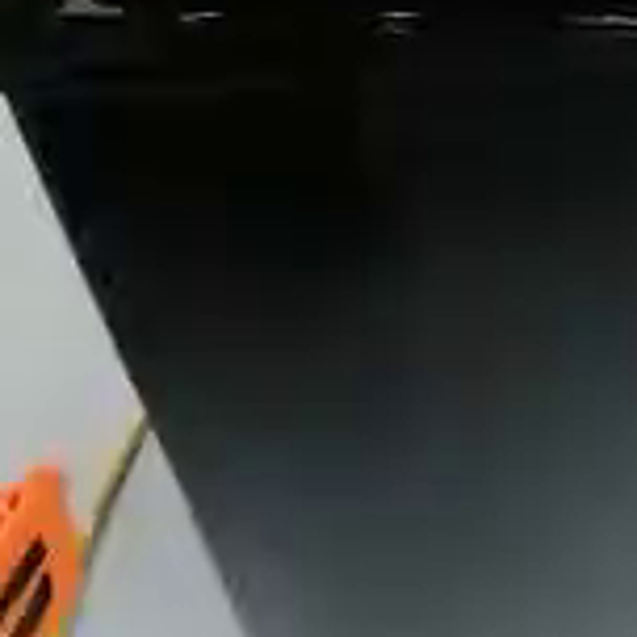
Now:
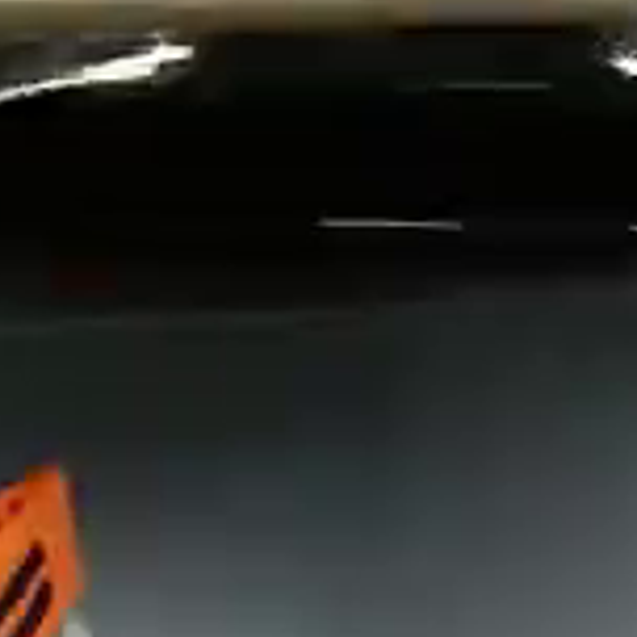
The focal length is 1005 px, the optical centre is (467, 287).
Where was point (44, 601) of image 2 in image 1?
on the gripper
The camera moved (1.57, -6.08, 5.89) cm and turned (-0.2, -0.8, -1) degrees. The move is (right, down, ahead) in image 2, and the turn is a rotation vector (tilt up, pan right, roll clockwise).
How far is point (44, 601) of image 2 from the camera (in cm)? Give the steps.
Match in image 1: it moves with the camera, so can't triangulate
Depth ~ 17.1 cm
